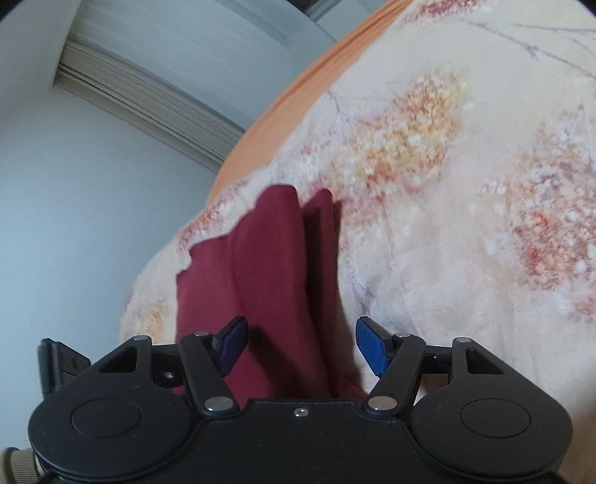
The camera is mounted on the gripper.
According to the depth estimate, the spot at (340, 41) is 31.6 inches from the camera.
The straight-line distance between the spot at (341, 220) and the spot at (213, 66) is 91.0 inches.
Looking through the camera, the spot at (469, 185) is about 5.3 inches away.
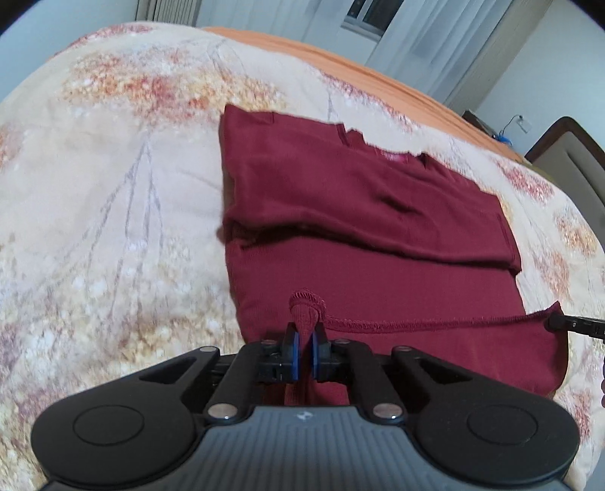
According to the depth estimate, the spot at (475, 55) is 65.1 inches from the camera.
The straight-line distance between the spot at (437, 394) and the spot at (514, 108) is 109.2 inches.
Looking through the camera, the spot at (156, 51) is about 10.4 inches away.
